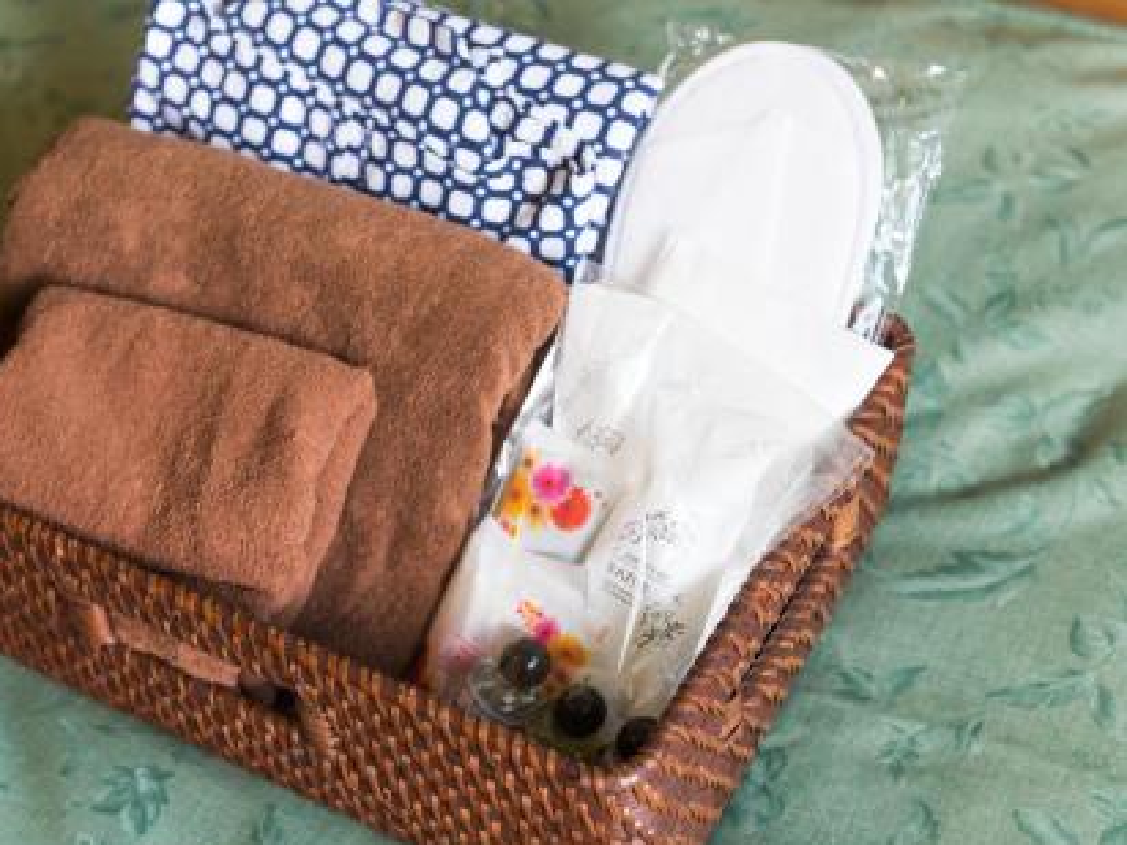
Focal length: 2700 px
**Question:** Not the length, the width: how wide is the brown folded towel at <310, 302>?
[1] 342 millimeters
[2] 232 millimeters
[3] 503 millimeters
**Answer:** 2

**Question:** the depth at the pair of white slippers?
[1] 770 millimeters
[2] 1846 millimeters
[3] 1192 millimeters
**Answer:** 3

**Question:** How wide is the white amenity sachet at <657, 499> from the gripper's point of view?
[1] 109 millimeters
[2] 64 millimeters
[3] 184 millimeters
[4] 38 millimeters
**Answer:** 1

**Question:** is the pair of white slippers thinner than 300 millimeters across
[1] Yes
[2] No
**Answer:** 1

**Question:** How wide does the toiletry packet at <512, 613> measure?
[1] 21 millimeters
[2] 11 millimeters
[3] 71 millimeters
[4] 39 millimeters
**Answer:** 3

